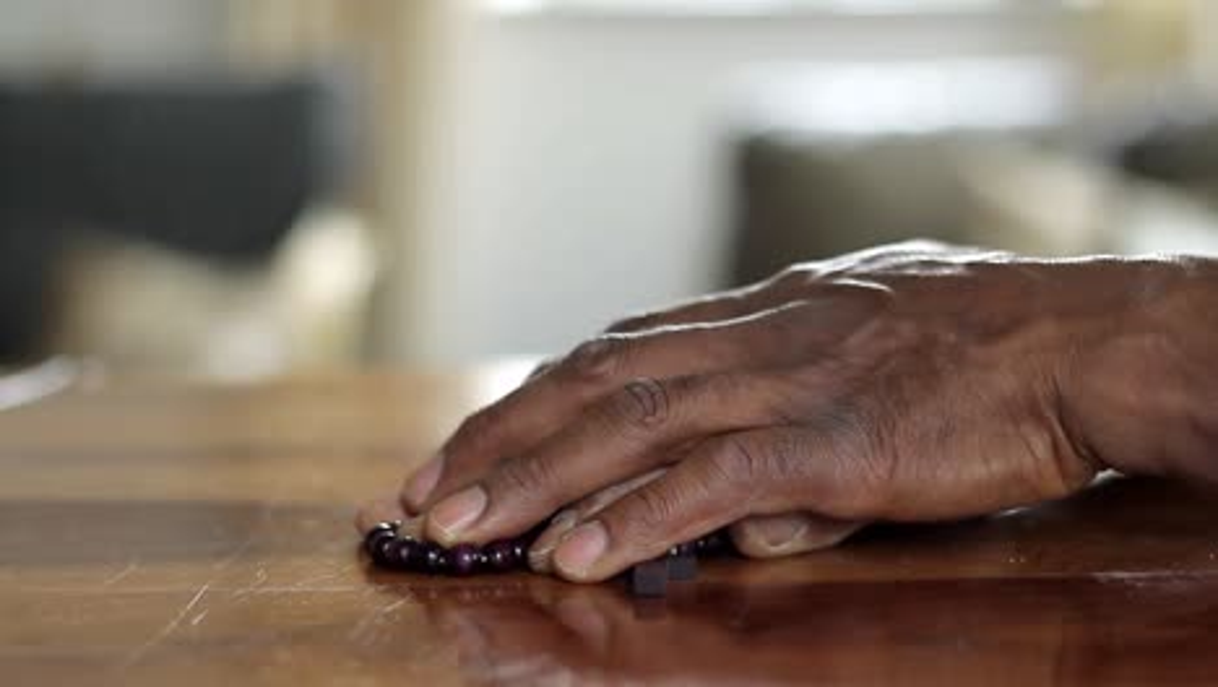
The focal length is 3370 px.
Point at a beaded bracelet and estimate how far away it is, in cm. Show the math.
Pixel: (516, 558)
Edges: (365, 550), (730, 550)
Apparent span = 730 − 365 = 365 px
Actual span ≈ 8.3 cm
Depth = focal length × actual span ÷ apparent span = 3370 × 8.3 ÷ 365 = 76.6 cm
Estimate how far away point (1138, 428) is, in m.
0.791
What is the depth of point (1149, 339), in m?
0.789
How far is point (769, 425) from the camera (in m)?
0.785
